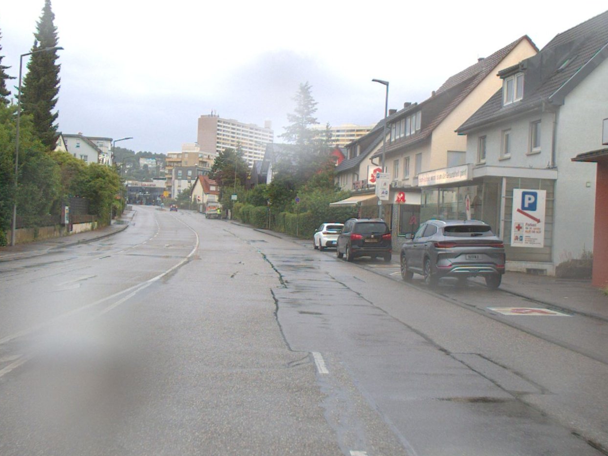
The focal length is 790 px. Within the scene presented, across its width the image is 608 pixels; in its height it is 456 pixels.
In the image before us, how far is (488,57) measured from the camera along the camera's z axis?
50.6m

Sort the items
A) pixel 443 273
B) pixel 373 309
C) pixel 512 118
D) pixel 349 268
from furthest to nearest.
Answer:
1. pixel 512 118
2. pixel 349 268
3. pixel 443 273
4. pixel 373 309

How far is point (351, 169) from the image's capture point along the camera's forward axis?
69557 millimetres

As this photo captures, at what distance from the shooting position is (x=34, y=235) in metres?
40.6

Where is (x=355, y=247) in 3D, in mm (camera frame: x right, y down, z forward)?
(2137, 771, 32530)

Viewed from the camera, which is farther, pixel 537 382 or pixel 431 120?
pixel 431 120

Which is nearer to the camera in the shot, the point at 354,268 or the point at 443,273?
the point at 443,273

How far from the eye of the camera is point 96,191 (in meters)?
66.8

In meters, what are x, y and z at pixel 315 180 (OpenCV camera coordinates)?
(1.04, -4.04, 69.68)

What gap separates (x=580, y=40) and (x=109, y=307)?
25.6 meters

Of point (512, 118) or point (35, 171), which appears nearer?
point (512, 118)

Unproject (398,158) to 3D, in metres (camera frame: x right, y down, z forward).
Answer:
(6.27, -4.45, 52.69)

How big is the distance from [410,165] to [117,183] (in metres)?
29.0

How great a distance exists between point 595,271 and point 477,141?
55.6 feet

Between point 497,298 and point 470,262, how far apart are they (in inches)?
100

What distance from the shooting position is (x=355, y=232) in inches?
1292

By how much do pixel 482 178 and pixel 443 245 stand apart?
11612 mm

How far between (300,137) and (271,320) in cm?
6714

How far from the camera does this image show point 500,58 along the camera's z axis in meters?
45.6

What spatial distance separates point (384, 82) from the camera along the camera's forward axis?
37.4 metres

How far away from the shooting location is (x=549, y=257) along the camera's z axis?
29131mm

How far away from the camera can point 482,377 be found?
8200 mm

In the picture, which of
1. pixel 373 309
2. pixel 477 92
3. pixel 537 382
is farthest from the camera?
pixel 477 92
